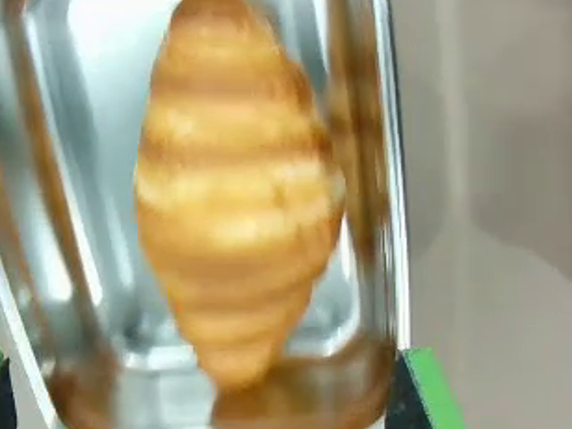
**Is the spot at pixel x=294, y=169 farther from the camera than the spot at pixel x=138, y=290, or is it the other way around?**
The spot at pixel x=138, y=290.

**Quick one: depth of the spot at pixel x=363, y=220? Roughly is fine. Spell it out.**
Two hundred thirty-nine millimetres.

**What distance separates the spot at pixel x=138, y=290 from the spot at pixel x=104, y=301? Roughly is fine. Spell it out.**
Fourteen millimetres.

**What distance is the spot at pixel x=441, y=110 from the camera at? Roughly is fine. Spell it out.**
Two hundred thirty-five millimetres.

**What's the z-distance of the spot at pixel x=216, y=411 from the camera? Roughly is fine. Spell it out.**
Two hundred forty-five millimetres.

**I need to know: is the spot at pixel x=104, y=301 over 500 millimetres from the camera?**
No.

**How far off is the spot at pixel x=210, y=312 from whoever took this picture? Roughly is fine. Spell it out.**
Two hundred twenty-three millimetres.

**Let me check the distance from the spot at pixel x=294, y=169 to the spot at pixel x=216, y=411. Roughly is fine. Spell it out.**
One hundred two millimetres.

